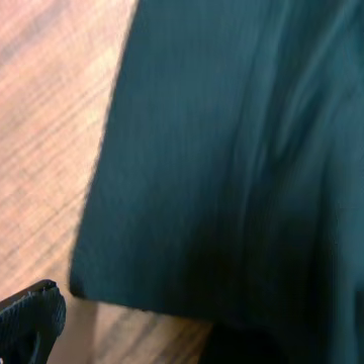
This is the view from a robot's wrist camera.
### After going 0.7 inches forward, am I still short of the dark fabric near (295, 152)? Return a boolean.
true

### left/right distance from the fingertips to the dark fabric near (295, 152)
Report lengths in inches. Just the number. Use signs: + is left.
-1.2

